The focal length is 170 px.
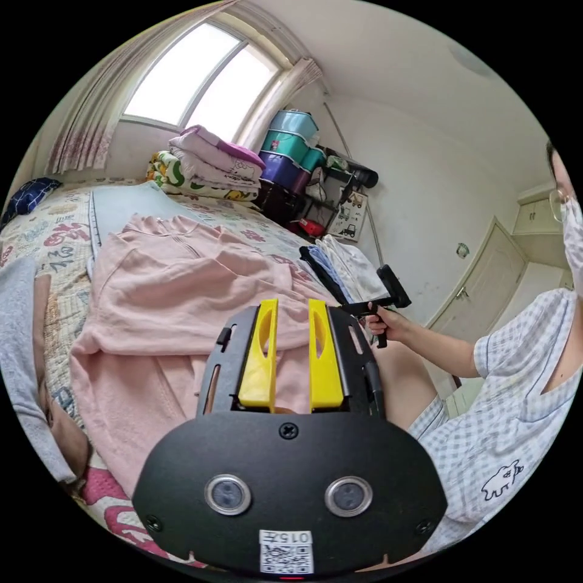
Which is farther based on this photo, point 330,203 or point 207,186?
point 330,203

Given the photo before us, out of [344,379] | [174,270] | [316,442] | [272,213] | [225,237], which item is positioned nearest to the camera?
[316,442]

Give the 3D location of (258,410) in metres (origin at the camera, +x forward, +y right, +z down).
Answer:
(0.062, -0.015, 0.047)

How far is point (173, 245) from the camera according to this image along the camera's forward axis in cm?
44.2

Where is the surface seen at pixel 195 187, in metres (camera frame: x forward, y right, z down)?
(1.065, -0.784, -0.877)

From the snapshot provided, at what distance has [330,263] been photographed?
32.71 inches

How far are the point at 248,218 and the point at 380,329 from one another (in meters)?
1.282

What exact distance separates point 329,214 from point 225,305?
2.576m

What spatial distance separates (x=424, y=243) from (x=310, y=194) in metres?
1.895

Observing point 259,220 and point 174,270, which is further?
point 259,220

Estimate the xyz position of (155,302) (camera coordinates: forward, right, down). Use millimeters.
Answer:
(260, -260, 8)

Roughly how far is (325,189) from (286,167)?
0.741 meters

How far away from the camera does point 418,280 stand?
7.523ft

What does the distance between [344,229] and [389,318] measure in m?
2.366

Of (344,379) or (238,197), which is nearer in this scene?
(344,379)

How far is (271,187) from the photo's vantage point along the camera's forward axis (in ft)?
5.978

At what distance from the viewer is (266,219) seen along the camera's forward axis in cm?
161.5

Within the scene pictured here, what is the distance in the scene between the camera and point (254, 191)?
155.3cm

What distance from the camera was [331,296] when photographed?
770 mm

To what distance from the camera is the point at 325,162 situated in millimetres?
2023

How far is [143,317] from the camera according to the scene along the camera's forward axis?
225mm

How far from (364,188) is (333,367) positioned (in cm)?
297.5

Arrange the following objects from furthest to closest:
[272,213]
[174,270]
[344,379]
1. [272,213]
2. [174,270]
3. [344,379]
